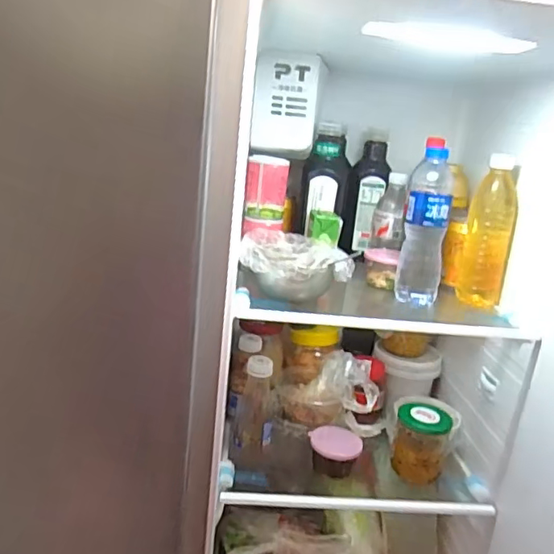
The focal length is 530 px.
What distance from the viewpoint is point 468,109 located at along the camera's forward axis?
97.9 centimetres

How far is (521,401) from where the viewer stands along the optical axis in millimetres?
761

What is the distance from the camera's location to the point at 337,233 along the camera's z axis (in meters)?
0.831

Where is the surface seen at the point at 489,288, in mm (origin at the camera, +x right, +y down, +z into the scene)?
(325, 18, 819)

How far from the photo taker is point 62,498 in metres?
0.492

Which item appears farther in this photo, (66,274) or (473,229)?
(473,229)

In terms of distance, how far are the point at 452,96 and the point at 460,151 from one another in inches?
4.07

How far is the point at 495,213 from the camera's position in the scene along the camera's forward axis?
0.785m

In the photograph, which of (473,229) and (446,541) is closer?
(473,229)

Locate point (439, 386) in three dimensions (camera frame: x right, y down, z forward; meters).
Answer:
(0.313, 0.210, 1.030)

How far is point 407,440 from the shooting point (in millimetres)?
820

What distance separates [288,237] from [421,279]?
0.211 metres

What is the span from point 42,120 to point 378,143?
652 millimetres

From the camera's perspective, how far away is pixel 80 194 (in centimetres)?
47.6

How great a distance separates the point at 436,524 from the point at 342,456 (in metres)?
0.252

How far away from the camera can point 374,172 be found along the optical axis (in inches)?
37.34

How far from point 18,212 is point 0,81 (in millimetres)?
105

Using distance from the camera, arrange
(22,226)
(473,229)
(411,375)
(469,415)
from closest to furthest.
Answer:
(22,226) < (473,229) < (469,415) < (411,375)

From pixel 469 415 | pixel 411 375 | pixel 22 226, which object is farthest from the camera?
pixel 411 375

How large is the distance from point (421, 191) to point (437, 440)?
14.63 inches

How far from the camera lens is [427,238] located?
775mm

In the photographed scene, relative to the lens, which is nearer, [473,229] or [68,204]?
[68,204]

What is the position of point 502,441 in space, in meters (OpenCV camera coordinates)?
(0.337, 0.246, 0.800)
